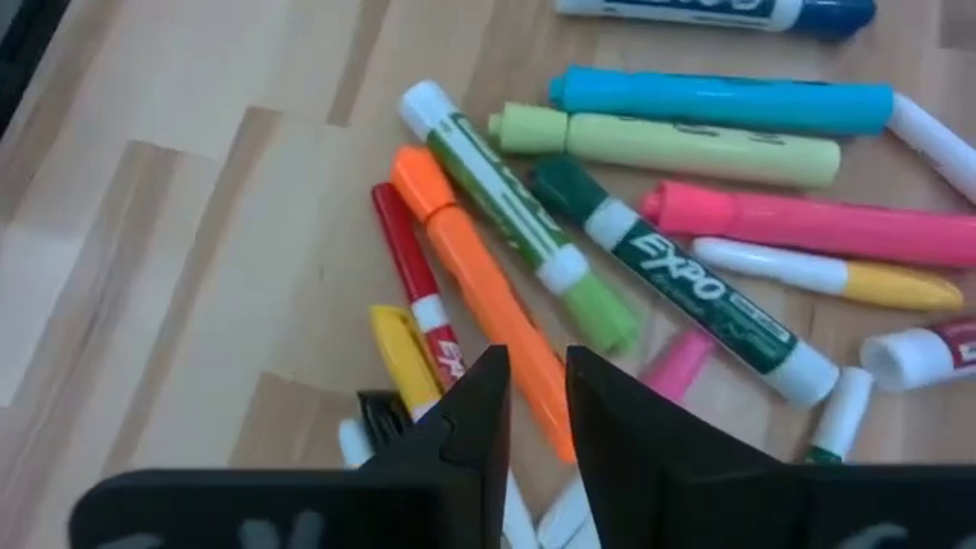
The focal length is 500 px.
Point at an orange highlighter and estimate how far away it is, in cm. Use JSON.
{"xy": [418, 177], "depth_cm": 17.8}
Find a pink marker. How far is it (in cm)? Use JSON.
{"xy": [865, 231], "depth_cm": 16.7}
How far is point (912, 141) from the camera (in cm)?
18.2
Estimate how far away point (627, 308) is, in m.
0.170
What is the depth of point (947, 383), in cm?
16.9
